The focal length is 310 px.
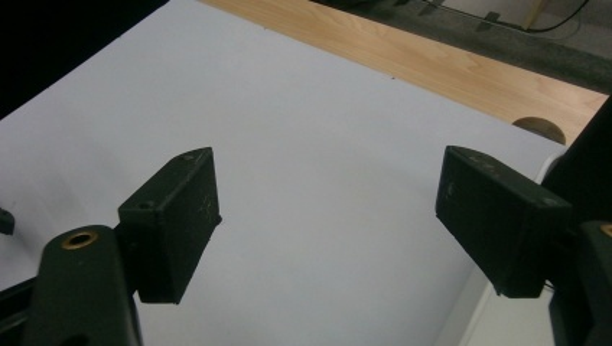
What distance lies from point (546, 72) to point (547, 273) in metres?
1.389

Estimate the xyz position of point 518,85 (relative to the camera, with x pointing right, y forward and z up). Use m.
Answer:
(0.236, 0.345, 0.096)

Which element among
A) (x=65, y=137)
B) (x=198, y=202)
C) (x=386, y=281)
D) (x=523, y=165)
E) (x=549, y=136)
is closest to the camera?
(x=198, y=202)

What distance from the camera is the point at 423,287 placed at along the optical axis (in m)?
0.235

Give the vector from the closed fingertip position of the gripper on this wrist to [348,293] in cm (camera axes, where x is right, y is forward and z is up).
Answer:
(2.4, 12.9, -8.7)

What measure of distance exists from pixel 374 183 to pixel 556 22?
4.824ft

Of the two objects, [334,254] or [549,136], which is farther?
[549,136]

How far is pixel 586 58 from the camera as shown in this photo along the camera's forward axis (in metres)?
1.132

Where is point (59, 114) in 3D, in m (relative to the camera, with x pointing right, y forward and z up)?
(-0.327, 0.414, 0.078)

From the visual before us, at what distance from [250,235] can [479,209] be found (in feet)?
0.733

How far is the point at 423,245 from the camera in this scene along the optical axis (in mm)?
251

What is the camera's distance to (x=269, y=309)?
0.246 m

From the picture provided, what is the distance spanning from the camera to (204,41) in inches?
17.54

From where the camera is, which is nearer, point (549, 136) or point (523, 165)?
point (523, 165)

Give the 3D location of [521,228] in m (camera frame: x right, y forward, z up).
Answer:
(0.049, 0.071, -0.013)

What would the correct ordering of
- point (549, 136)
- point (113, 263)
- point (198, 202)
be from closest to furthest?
point (113, 263), point (198, 202), point (549, 136)

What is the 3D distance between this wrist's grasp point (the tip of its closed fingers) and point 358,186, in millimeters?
181

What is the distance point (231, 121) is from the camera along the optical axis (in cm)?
35.7

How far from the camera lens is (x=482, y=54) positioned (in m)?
1.231

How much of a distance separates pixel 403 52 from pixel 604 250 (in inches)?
15.07

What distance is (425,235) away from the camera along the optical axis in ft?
0.836

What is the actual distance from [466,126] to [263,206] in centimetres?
21.1

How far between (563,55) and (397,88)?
4.044 feet

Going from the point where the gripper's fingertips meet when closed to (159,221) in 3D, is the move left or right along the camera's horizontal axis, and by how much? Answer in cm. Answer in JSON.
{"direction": "left", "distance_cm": 4.1}

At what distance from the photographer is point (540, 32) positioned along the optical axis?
1.235 m

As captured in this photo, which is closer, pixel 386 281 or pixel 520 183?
pixel 520 183

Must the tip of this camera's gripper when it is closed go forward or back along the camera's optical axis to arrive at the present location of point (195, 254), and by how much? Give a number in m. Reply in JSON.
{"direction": "back", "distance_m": 0.027}
